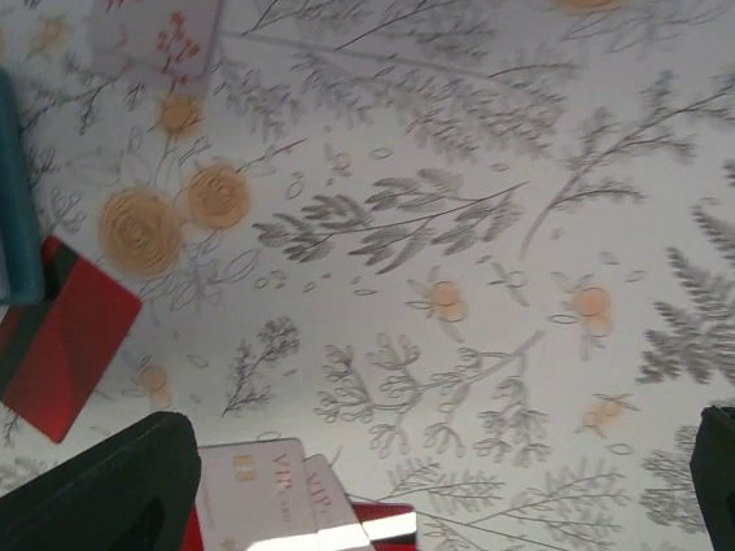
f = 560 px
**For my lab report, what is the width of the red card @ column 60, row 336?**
Around 53mm

